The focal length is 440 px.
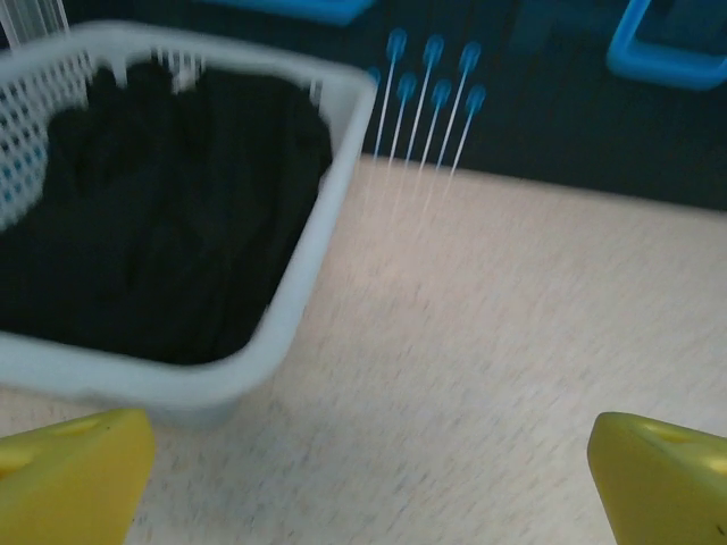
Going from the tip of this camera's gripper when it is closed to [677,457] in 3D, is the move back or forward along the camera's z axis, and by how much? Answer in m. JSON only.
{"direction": "back", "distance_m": 0.023}

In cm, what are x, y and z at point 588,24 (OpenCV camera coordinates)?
(21.1, -23.1, 40.8)

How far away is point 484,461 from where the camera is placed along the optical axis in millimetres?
258

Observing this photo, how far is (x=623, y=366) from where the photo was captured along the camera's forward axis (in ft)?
1.08

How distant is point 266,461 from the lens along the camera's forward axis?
23.9 centimetres

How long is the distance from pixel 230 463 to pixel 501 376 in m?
0.18

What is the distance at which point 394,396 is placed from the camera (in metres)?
0.28

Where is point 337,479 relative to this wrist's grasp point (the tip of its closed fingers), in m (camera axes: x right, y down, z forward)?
(-0.015, 0.078, 0.145)

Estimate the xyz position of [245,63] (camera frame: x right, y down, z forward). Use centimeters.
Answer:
(-11.0, -19.5, 41.0)

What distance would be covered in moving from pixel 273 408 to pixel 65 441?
0.19m

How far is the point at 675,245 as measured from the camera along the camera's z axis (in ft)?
1.52

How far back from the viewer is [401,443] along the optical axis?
10.17 inches

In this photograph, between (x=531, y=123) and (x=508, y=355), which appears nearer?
(x=508, y=355)

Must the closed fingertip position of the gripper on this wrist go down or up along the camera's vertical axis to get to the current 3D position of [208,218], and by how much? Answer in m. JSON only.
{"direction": "up", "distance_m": 0.064}

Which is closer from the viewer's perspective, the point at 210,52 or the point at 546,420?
the point at 546,420

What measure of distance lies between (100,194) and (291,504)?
20.0cm

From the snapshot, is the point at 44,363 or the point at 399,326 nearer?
the point at 44,363

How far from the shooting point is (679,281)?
417 mm

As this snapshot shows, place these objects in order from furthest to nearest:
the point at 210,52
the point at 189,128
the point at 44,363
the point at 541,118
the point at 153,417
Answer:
the point at 541,118 > the point at 210,52 > the point at 189,128 > the point at 153,417 > the point at 44,363

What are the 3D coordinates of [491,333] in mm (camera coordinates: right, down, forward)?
(96, 46, 333)

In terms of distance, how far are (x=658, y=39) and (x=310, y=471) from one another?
0.48m

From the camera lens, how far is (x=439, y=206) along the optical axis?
450 mm

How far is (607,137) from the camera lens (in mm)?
478

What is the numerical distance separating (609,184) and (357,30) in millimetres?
334

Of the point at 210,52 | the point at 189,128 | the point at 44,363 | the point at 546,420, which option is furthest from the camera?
the point at 210,52

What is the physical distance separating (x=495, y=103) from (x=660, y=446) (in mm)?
447

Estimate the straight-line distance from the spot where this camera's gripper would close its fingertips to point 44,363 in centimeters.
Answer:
12.6
